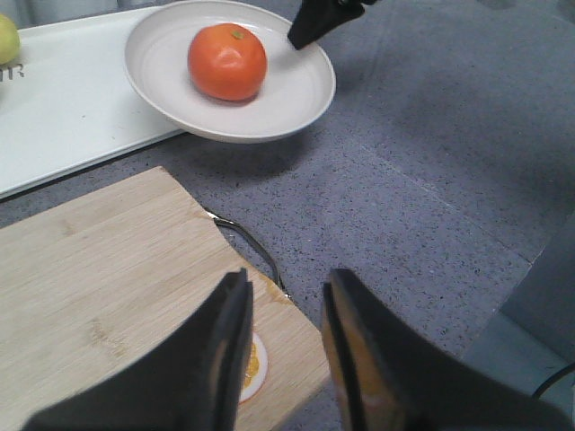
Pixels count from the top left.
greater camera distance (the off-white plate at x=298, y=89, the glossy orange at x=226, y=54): the off-white plate
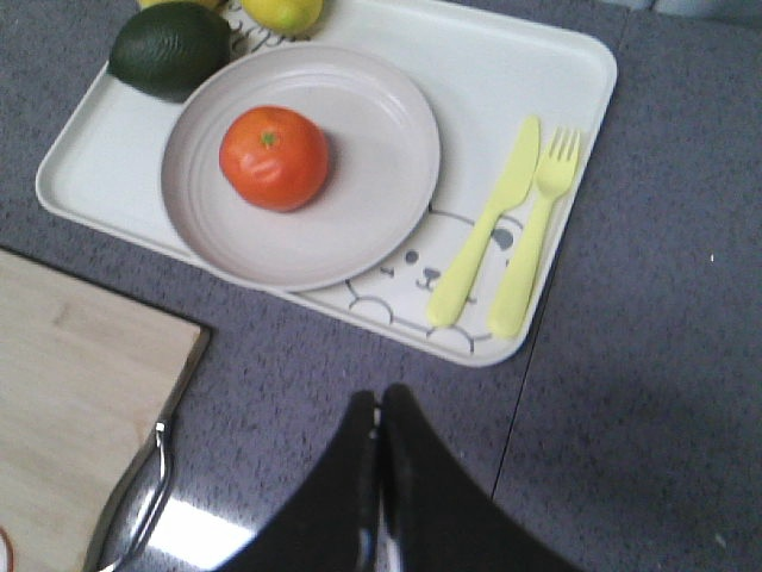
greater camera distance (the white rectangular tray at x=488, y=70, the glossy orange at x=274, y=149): the white rectangular tray
